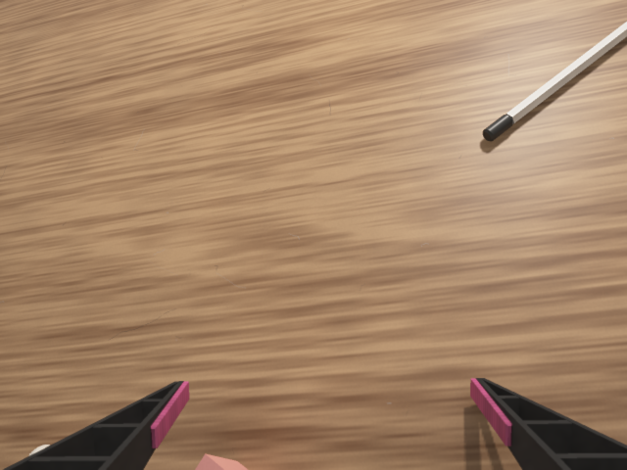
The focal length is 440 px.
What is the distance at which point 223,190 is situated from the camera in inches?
9.62

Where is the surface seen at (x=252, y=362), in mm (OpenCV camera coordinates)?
(-26, 55, 189)

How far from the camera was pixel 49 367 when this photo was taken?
21.2 cm

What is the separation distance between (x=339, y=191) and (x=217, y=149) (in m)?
0.085

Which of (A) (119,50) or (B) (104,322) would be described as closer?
(B) (104,322)

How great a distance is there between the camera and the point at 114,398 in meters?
0.196

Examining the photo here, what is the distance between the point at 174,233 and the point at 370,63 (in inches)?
6.09

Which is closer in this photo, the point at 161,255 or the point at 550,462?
the point at 550,462

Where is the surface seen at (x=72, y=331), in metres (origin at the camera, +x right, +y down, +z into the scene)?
(-0.119, 0.048, 0.219)

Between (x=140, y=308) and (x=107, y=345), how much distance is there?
0.072ft

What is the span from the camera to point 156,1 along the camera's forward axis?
0.374m

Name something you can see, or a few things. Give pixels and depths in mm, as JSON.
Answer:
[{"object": "pencil", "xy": [554, 84], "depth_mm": 220}]

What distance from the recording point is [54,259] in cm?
24.7

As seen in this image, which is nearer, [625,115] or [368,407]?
[368,407]

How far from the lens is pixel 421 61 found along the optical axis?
0.856ft

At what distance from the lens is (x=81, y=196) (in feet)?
0.883

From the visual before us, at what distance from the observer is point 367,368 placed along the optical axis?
6.96 inches
